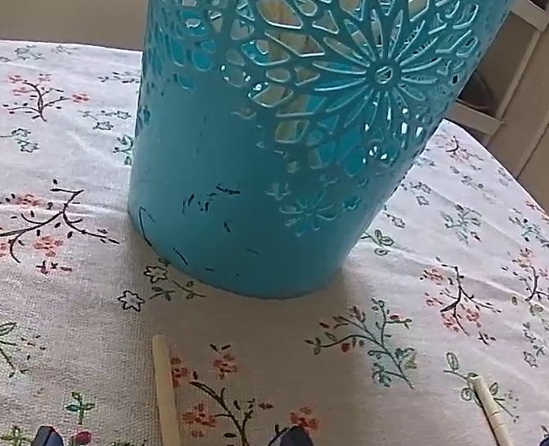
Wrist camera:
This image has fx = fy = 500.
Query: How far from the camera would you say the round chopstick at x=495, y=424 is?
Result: 18.5 centimetres.
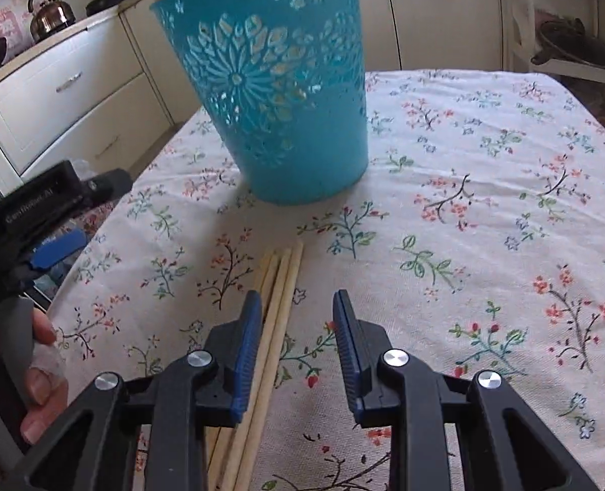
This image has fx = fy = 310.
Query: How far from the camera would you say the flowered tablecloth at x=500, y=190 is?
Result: 17.8 centimetres.
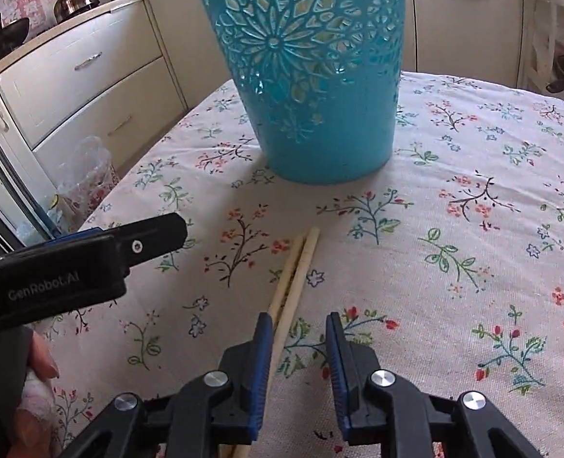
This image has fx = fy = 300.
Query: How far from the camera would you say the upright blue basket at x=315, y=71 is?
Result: 13.6 centimetres.
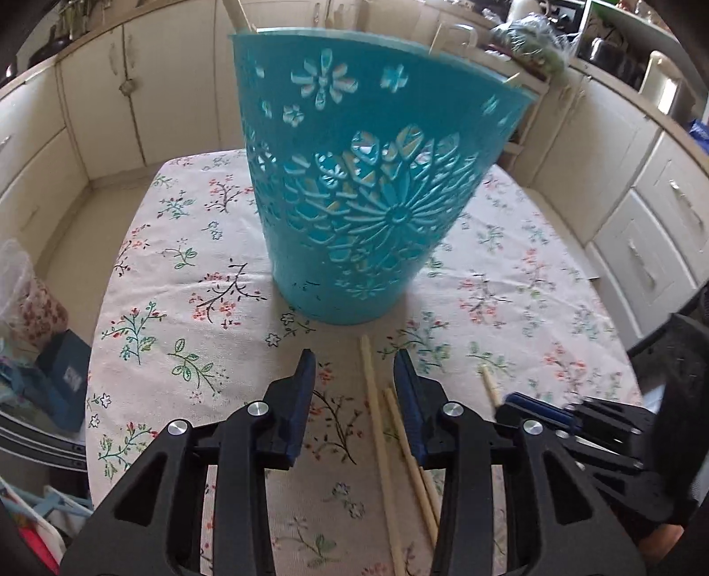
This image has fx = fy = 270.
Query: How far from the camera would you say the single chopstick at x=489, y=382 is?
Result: 16.9 centimetres.
